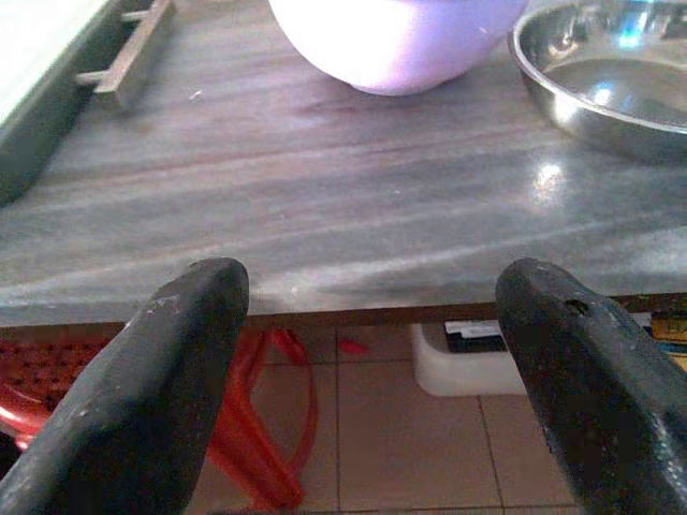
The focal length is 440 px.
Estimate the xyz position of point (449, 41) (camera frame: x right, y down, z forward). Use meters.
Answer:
(0.044, -0.092, 0.184)

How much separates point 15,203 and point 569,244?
0.769ft

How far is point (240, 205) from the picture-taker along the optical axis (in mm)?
183

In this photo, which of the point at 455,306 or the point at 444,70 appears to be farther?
the point at 444,70

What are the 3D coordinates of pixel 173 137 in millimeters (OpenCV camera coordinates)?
(-88, -60, 219)

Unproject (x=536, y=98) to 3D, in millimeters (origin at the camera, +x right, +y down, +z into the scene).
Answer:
(89, -74, 202)

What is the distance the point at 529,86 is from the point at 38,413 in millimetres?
470

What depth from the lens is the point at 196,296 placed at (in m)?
0.077

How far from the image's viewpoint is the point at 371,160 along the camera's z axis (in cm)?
19.8

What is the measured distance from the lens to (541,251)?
0.159 meters

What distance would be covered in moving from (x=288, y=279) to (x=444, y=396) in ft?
2.526

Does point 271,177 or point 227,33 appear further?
point 227,33

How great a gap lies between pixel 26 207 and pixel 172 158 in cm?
6.6

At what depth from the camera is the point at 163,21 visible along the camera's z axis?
291mm

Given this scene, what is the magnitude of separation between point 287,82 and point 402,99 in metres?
0.069

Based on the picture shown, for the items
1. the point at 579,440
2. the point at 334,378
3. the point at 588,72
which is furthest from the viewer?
the point at 334,378

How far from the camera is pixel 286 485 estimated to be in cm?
66.5

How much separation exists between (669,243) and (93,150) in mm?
257

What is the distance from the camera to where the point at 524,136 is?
0.204m

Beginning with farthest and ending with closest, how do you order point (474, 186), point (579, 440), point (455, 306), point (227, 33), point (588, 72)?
point (227, 33) → point (588, 72) → point (474, 186) → point (455, 306) → point (579, 440)

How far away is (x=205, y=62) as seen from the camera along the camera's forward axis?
0.890 feet

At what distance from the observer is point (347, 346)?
3.014ft

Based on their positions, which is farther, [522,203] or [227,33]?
[227,33]
